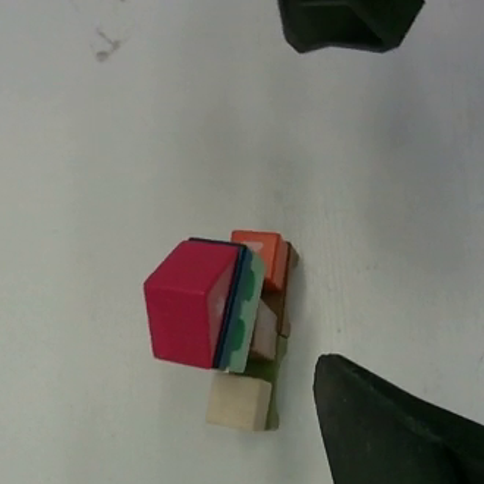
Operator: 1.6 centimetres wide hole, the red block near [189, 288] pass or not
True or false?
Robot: false
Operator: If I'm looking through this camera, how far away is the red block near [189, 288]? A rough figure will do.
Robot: Roughly 24 centimetres from the viewpoint.
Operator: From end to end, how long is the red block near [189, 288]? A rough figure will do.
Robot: That's around 6 centimetres.
